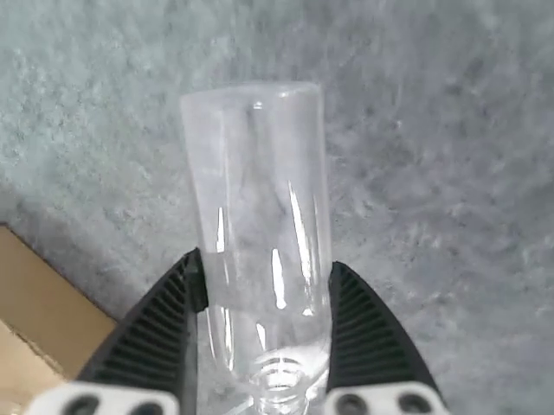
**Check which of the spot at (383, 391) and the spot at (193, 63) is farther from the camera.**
spot at (193, 63)

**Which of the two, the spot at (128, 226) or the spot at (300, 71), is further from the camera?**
spot at (128, 226)

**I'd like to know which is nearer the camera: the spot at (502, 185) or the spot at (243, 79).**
spot at (502, 185)

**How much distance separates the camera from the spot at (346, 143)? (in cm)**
18.8

